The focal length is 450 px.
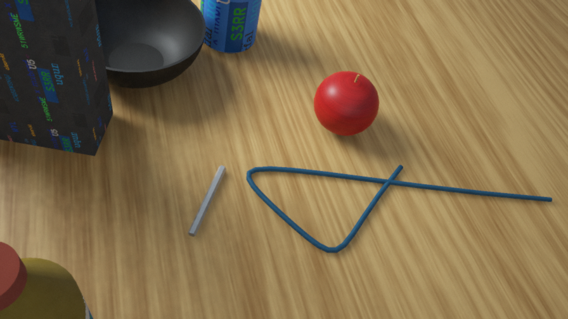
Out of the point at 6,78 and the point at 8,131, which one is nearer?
the point at 6,78

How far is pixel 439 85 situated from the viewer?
24.71 inches

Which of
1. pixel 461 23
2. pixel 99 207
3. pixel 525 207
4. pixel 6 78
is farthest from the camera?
pixel 461 23

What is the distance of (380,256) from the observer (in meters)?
0.452

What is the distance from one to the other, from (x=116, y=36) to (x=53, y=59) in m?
0.212

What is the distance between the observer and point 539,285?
466 millimetres

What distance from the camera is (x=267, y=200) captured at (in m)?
0.459

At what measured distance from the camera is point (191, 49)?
21.29 inches

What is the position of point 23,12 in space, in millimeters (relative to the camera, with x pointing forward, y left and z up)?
(324, 186, 105)

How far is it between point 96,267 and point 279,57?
0.346m

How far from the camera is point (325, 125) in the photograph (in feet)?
1.676

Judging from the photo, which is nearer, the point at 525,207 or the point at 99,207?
the point at 99,207

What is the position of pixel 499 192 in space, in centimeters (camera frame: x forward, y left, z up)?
(52.4, -24.9, -3.9)

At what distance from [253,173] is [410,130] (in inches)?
8.46

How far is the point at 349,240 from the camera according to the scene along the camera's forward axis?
0.450 metres

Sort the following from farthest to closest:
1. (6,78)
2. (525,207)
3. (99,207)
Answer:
(525,207) → (99,207) → (6,78)

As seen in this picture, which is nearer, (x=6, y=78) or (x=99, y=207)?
(x=6, y=78)

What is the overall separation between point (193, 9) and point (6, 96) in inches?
9.10

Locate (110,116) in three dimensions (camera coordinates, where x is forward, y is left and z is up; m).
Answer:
(0.485, 0.186, 0.046)

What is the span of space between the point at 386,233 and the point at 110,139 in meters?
0.303

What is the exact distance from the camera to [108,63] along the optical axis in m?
0.530

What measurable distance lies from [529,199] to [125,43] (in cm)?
51.7

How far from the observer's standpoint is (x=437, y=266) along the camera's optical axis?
457mm
